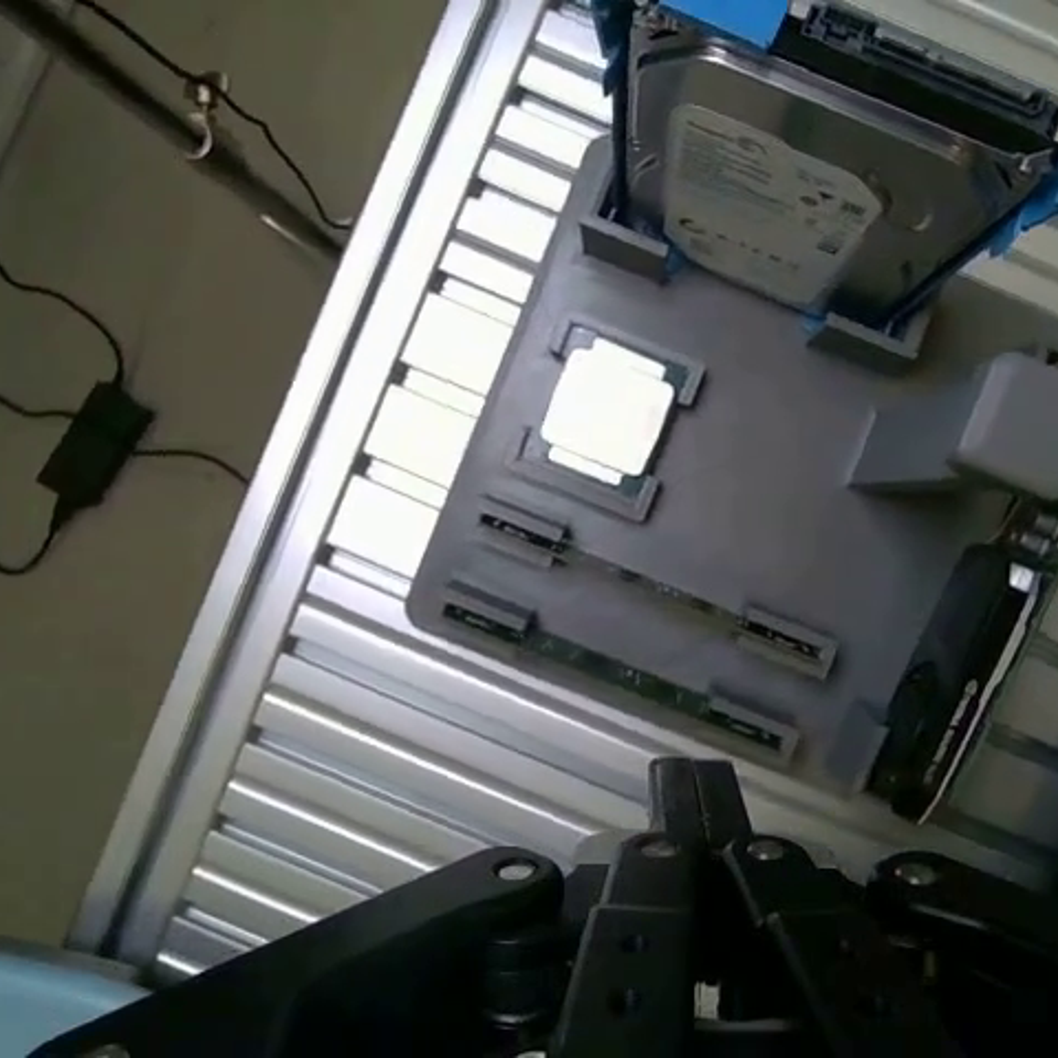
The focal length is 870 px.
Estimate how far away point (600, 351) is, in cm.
32.6
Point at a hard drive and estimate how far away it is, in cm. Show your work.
Position in the image: (836, 166)
Edges: (629, 77), (994, 232)
Size in the image = sqrt((994 - 629)**2 + (232 - 77)**2) = 397 px
Actual size ~ 9.9 cm
Depth = focal length * actual size / size in the image = 870 * 9.9 / 397 = 21.7 cm
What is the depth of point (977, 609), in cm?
27.6
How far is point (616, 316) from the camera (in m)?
0.336
